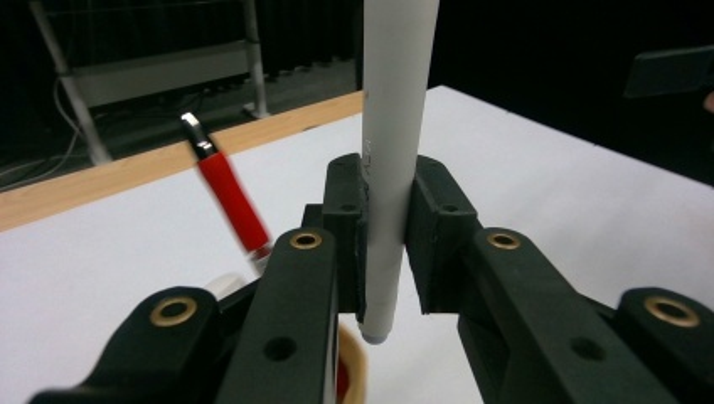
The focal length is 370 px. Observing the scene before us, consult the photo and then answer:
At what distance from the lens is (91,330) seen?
0.23m

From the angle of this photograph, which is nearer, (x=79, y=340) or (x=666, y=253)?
(x=79, y=340)

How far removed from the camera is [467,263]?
8.0 centimetres

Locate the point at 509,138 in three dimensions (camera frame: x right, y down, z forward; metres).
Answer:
(0.200, -0.083, 0.478)

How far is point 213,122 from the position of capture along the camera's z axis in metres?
1.85

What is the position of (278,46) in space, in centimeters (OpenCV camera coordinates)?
(-48.4, -97.3, 226.8)

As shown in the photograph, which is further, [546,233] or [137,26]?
[137,26]

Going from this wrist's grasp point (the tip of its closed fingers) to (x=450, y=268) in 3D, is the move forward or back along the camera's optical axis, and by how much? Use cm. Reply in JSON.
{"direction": "back", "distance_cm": 2.4}

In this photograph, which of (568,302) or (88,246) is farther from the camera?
(88,246)

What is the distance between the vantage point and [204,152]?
5.22 inches

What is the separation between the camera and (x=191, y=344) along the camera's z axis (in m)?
0.05

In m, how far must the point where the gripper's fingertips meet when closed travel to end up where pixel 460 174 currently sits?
0.32

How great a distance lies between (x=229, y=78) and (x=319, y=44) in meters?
0.67

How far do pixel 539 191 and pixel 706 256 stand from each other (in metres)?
0.14

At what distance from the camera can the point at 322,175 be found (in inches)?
15.30

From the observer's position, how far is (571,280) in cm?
29.0

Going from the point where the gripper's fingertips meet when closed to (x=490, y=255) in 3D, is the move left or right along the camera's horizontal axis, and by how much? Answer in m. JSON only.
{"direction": "right", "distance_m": 0.022}

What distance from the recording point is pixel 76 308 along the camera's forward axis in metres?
0.25

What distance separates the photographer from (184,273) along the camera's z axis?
277 mm

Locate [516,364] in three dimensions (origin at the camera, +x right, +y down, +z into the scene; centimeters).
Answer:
(2.5, 2.5, 5.6)

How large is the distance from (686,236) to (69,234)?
0.55 meters

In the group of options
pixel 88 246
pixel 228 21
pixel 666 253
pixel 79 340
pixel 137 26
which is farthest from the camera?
pixel 228 21

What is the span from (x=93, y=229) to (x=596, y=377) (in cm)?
36.5

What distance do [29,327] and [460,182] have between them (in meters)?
0.37

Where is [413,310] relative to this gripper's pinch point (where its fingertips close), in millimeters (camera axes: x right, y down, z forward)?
(36, 82, 153)

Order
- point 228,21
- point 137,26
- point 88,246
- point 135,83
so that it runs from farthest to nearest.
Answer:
point 228,21
point 137,26
point 135,83
point 88,246

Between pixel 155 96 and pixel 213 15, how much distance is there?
20.24 inches
